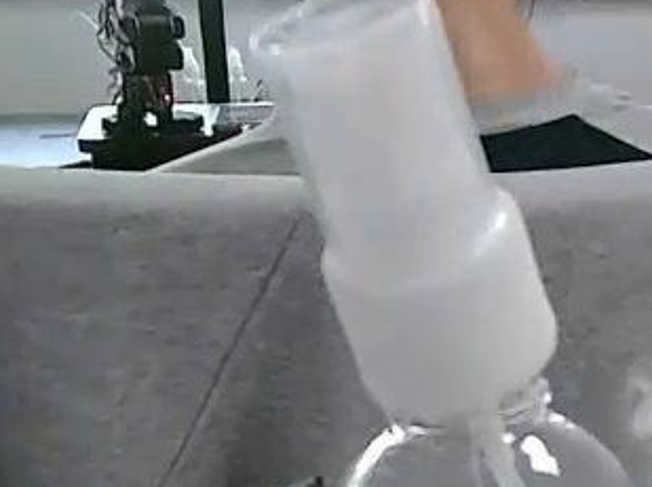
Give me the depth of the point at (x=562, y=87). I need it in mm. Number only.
583
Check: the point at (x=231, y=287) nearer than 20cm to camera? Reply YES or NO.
NO
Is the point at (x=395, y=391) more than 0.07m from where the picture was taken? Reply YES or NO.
YES
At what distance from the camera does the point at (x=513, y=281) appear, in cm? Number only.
10
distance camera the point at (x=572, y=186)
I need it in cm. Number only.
41
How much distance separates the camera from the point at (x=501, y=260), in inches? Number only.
4
